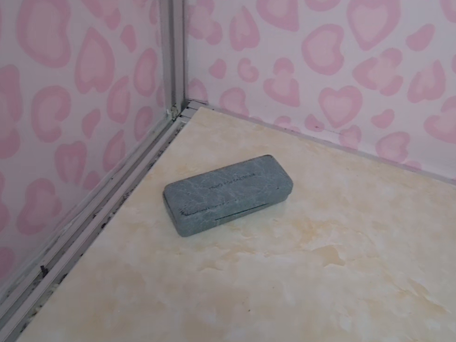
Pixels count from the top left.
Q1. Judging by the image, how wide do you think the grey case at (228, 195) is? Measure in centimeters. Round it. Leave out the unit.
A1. 7

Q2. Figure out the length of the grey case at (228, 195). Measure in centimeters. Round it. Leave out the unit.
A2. 16

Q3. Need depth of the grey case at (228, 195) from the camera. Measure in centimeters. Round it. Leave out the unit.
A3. 39

